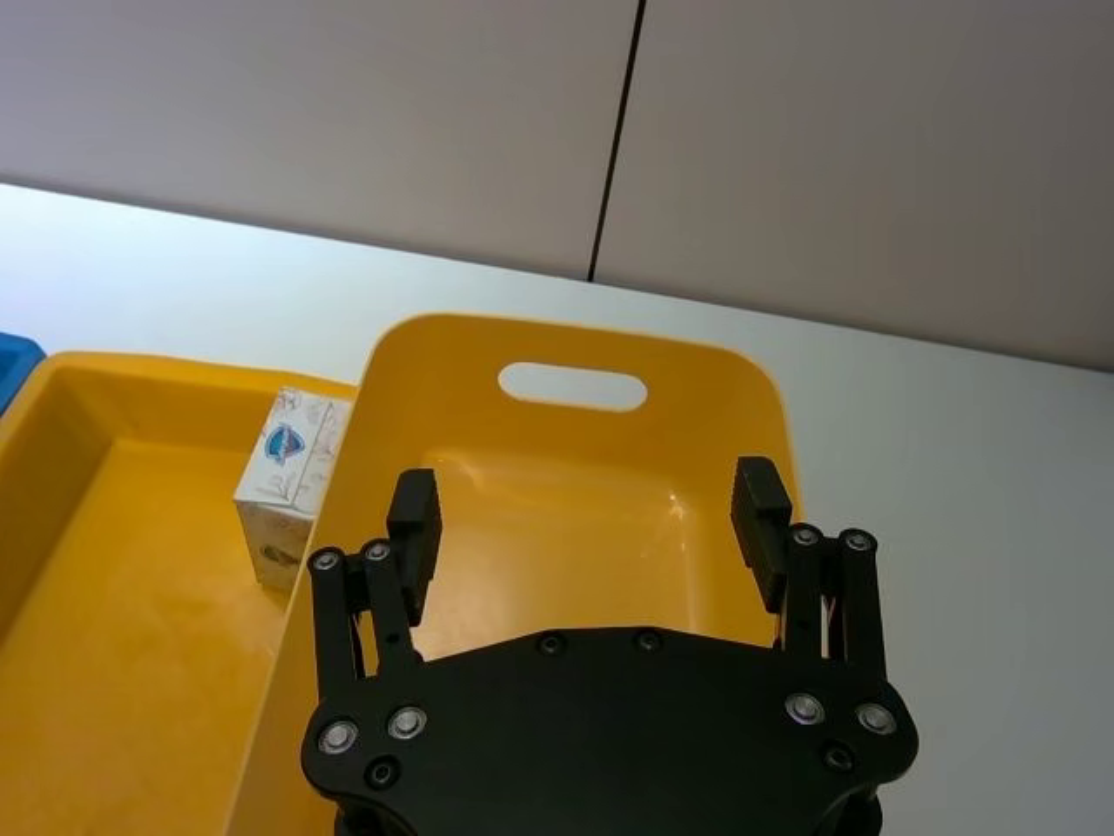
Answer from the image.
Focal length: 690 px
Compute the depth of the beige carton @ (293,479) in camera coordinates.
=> about 28.7 cm
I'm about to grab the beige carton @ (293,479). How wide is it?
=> about 3.4 cm
